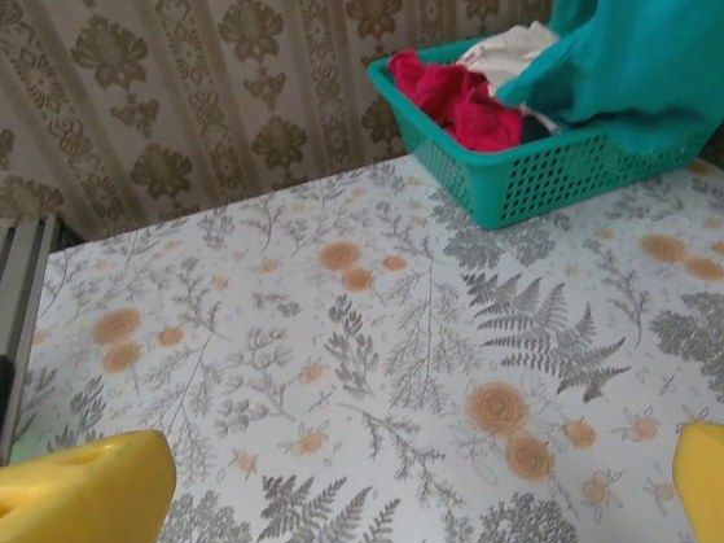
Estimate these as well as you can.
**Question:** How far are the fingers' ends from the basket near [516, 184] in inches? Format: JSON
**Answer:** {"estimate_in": 15.0}

